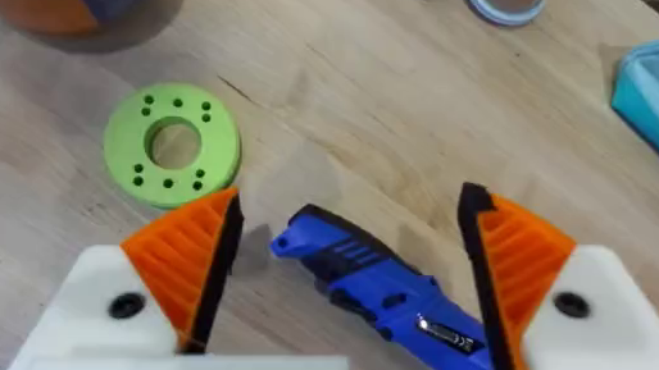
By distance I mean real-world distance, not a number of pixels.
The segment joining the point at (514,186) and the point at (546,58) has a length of 5 inches.
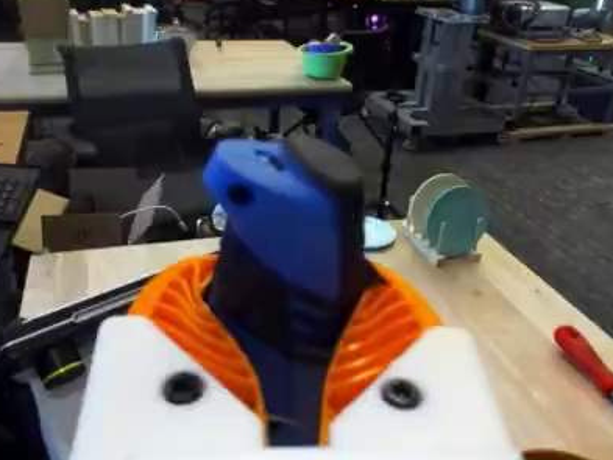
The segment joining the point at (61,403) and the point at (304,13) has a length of 172 inches.
